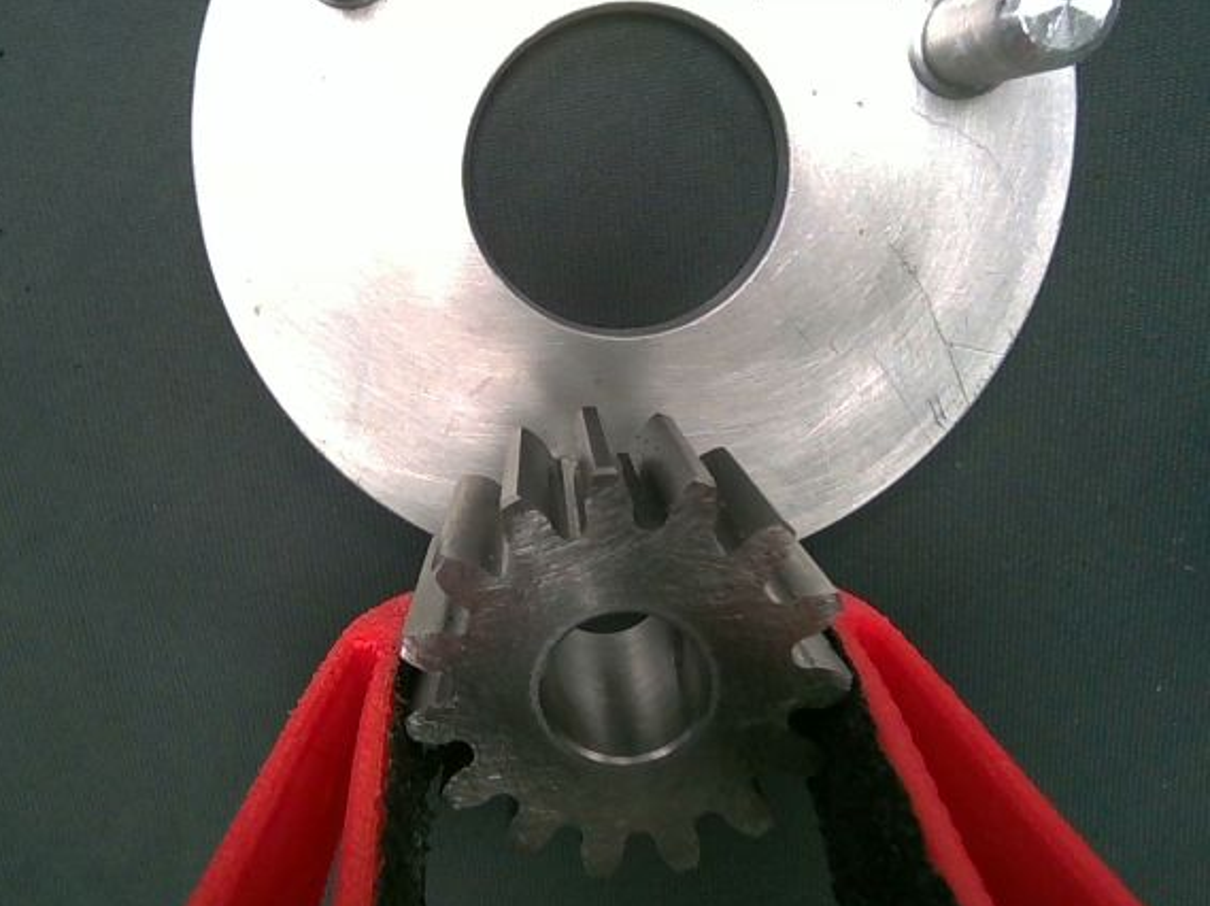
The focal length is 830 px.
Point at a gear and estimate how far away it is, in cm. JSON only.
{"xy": [602, 651], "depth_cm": 8.7}
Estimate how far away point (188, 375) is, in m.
0.145
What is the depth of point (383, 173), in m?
0.130
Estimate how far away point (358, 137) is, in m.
0.128
